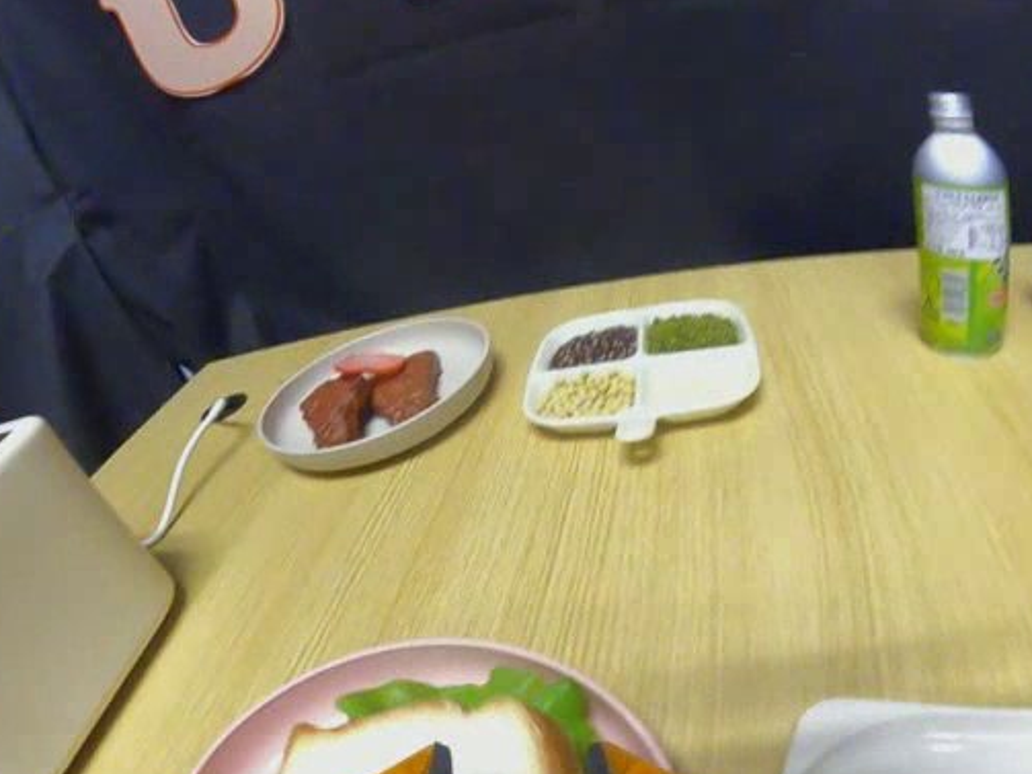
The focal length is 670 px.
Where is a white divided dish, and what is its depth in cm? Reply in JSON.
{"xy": [700, 380], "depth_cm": 41.2}
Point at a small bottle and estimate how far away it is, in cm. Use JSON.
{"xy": [955, 161], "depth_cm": 28.7}
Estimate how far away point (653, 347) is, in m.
0.464
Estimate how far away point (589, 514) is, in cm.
36.5
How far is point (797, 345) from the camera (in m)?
0.436
